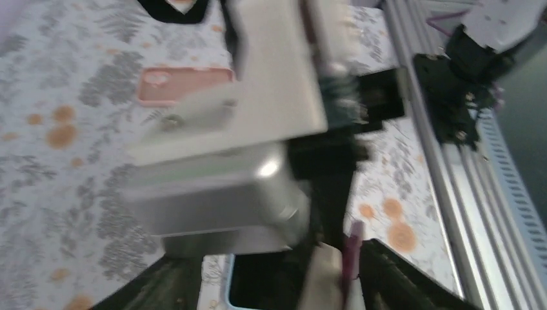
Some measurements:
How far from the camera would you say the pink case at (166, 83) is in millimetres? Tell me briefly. 462 mm, roughly.
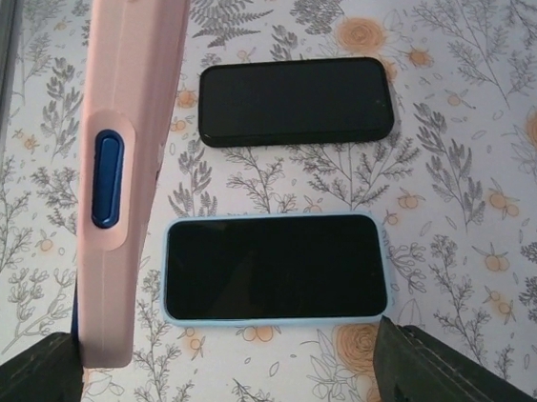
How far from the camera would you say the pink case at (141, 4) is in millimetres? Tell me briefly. 66 mm, roughly.
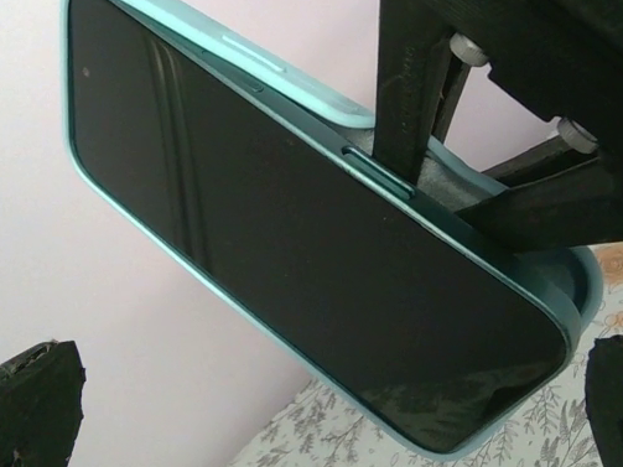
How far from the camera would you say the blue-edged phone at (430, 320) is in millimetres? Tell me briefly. 118 mm, roughly.
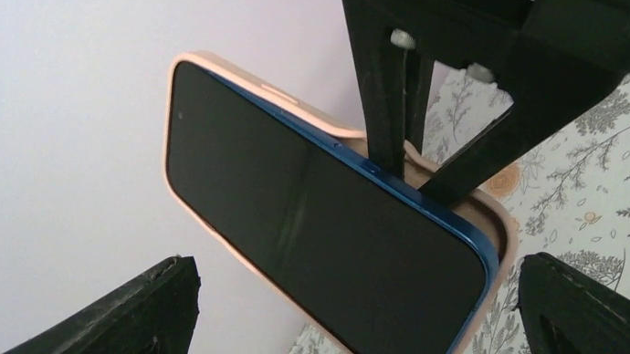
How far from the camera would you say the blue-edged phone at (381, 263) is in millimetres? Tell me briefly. 125 mm, roughly.
